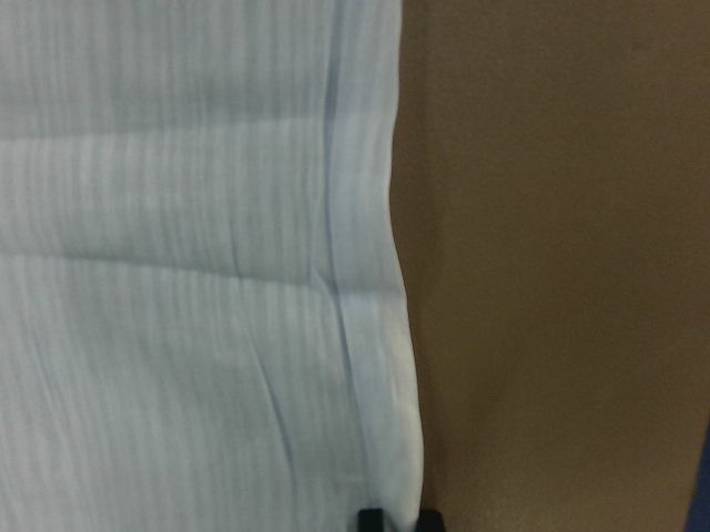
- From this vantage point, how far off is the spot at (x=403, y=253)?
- The camera is 0.136 m from the spot at (x=403, y=253).
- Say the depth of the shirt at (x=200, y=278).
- Roughly 0.136 m.
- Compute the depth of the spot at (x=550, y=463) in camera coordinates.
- Looks like 0.149 m.
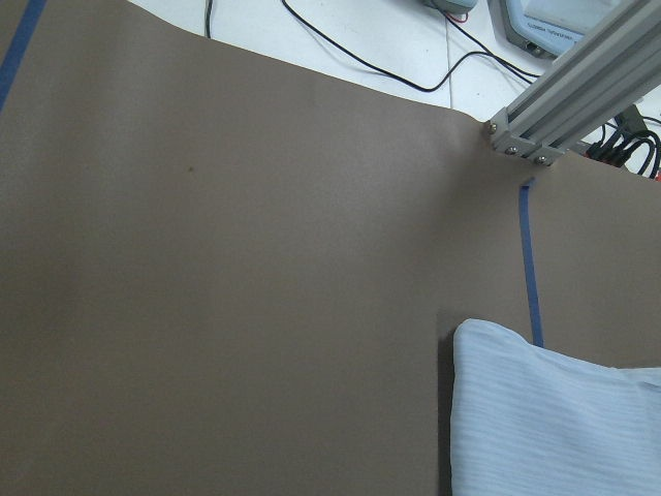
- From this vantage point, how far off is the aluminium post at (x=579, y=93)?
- The camera is 0.358 m from the aluminium post at (x=579, y=93).
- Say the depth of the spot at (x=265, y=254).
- Roughly 0.316 m.
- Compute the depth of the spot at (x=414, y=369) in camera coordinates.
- Looks like 0.324 m.
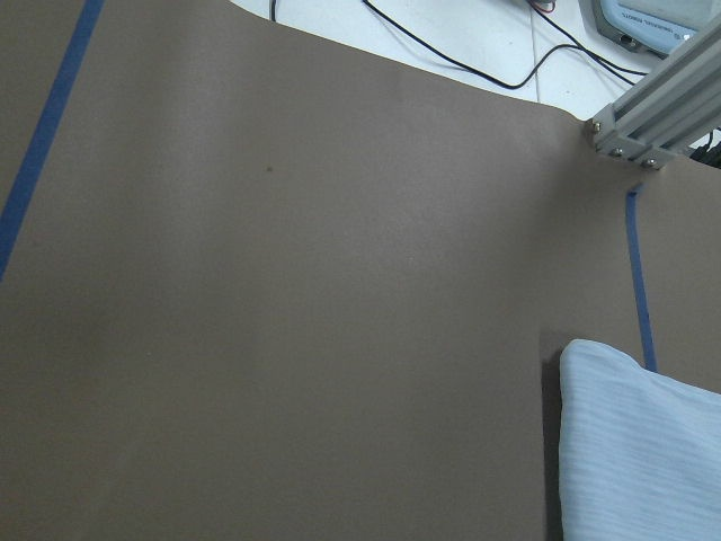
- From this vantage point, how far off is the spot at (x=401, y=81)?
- The camera is 0.377 m from the spot at (x=401, y=81).
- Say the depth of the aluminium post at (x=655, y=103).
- Roughly 0.364 m.
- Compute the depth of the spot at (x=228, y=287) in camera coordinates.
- Looks like 0.281 m.
